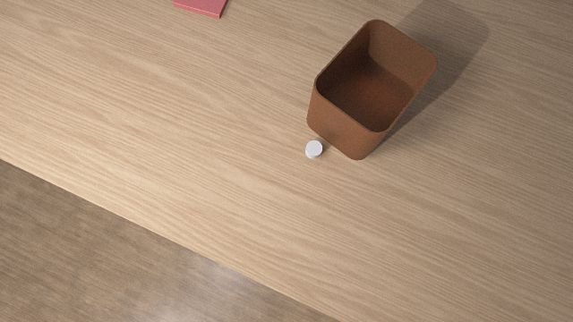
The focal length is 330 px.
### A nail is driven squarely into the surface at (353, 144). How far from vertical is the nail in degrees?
90 degrees

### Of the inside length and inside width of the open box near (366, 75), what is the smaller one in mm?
93 millimetres

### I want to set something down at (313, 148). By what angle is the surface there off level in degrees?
1 degree

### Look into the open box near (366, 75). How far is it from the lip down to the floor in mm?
86 millimetres

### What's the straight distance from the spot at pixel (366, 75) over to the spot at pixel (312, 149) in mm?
141 millimetres

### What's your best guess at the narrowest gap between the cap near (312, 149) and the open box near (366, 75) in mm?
12 millimetres

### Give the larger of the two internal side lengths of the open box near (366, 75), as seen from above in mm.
124 millimetres

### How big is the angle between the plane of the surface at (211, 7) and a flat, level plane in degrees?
1 degree

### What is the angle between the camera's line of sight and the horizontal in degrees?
72 degrees

